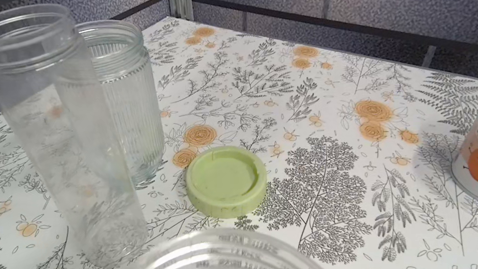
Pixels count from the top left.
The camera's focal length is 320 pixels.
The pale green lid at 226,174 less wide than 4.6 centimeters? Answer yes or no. no
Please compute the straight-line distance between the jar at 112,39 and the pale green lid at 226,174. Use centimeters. 15.8
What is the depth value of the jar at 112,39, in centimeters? 28.2
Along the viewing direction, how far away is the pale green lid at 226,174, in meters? 0.321
